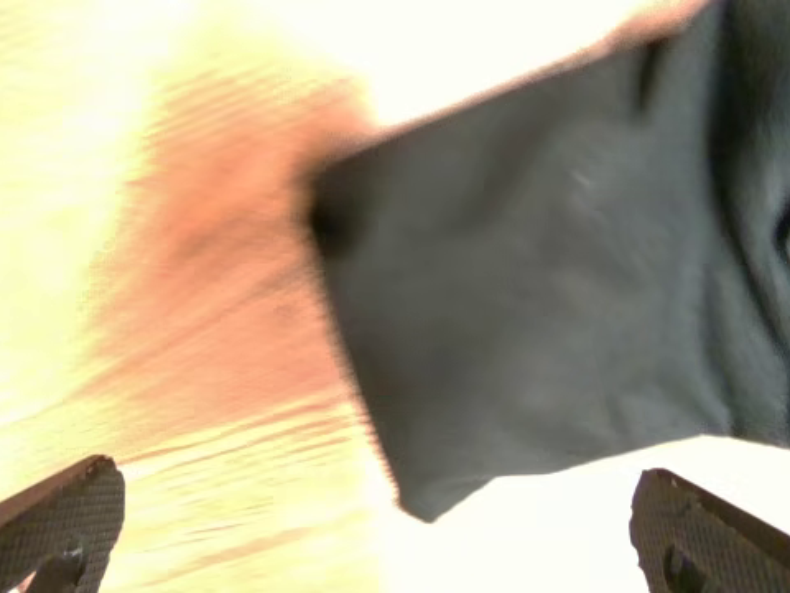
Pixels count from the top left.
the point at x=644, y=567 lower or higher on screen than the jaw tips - lower
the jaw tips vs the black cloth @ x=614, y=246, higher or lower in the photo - lower
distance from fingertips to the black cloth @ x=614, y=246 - 184 millimetres
